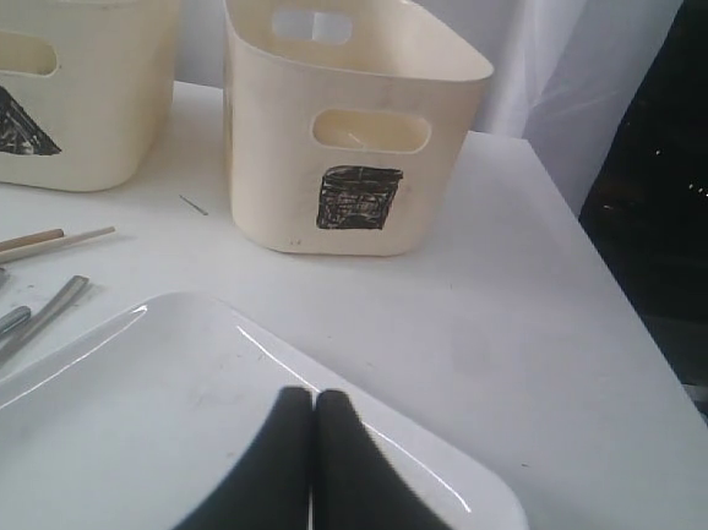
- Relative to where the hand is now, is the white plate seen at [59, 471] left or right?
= left
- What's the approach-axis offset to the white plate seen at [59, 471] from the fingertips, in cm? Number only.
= 12
